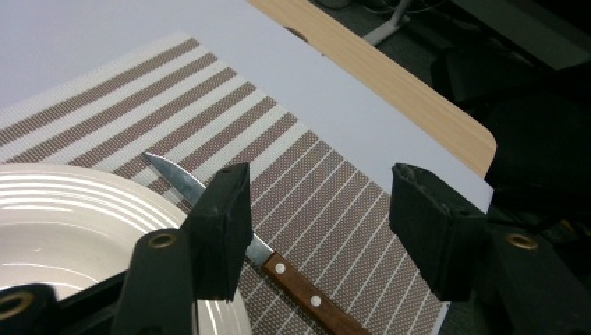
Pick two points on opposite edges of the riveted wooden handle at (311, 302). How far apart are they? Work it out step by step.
Physical span ≈ 1.3 cm
Endpoints: (305, 310), (321, 293)
Apparent span = sqrt((321 - 305)^2 + (310 - 293)^2) = 23 px
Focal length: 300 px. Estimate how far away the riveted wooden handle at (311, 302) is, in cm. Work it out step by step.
Depth = focal length * physical span / apparent span = 300 * 1.3 / 23 = 17.0 cm
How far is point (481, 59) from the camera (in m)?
0.760
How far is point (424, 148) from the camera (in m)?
0.269
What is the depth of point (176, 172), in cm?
20.2
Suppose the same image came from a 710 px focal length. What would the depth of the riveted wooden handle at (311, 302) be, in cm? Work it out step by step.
Depth = focal length * physical span / apparent span = 710 * 1.3 / 23 = 40.1 cm
